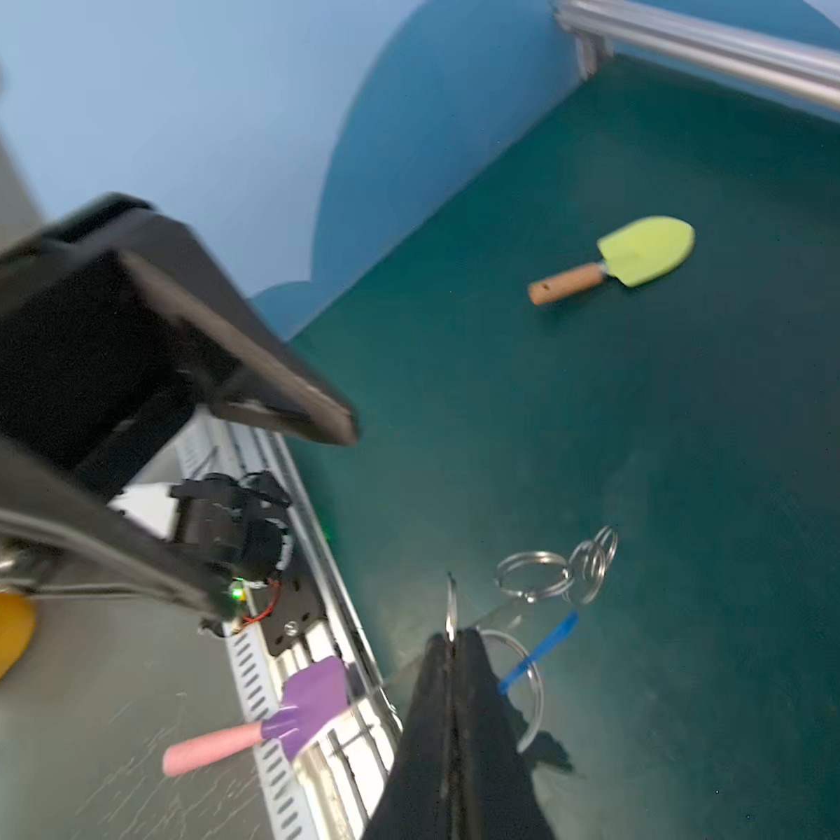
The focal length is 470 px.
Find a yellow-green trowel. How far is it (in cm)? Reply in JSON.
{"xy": [642, 249], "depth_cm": 53.6}
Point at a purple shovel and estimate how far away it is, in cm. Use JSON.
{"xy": [316, 701], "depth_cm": 43.3}
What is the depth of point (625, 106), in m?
0.661
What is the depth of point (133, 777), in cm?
48.8
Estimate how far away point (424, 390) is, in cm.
57.3
